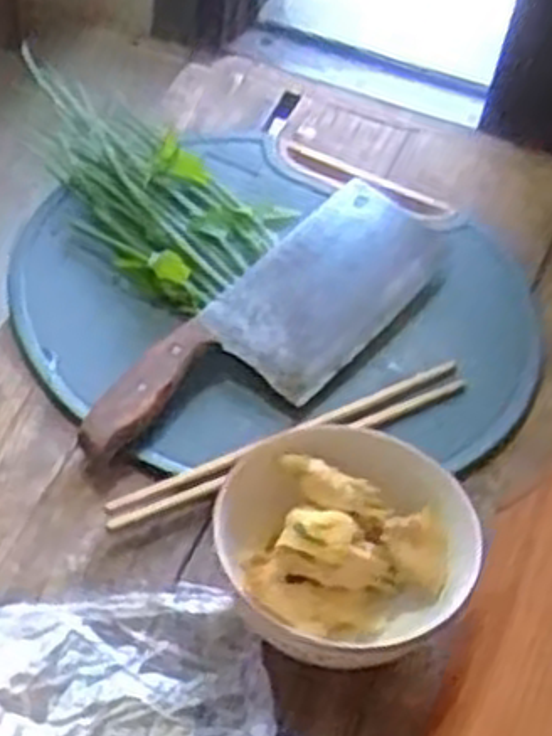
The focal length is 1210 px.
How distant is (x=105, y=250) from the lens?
0.823 metres

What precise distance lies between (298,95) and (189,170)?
0.175 metres

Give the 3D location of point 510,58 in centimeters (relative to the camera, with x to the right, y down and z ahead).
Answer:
(23.1, -30.7, 125.4)

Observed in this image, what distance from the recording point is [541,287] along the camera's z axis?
0.885m

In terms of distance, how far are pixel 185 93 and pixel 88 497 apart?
436 millimetres

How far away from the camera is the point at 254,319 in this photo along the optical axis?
2.597ft

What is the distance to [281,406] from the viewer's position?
767mm

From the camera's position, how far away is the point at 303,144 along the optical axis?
982 millimetres

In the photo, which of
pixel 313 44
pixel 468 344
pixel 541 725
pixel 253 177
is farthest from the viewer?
pixel 313 44

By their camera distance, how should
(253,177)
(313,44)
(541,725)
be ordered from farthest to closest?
1. (313,44)
2. (253,177)
3. (541,725)

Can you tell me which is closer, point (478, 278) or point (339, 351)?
point (339, 351)

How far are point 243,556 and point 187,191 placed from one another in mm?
290

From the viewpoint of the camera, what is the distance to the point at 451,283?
0.861 meters

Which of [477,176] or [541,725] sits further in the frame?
[477,176]

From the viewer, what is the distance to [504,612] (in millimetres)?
637

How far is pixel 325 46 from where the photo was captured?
2.047m

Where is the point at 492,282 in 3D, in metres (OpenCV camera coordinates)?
(0.151, -0.060, 0.875)

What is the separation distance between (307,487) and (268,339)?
142 millimetres

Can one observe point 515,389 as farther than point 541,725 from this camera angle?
Yes

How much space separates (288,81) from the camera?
3.295 ft

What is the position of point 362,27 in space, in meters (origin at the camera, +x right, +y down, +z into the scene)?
(0.173, -0.693, 2.551)

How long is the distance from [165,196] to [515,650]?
406mm

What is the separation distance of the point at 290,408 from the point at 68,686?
0.234m
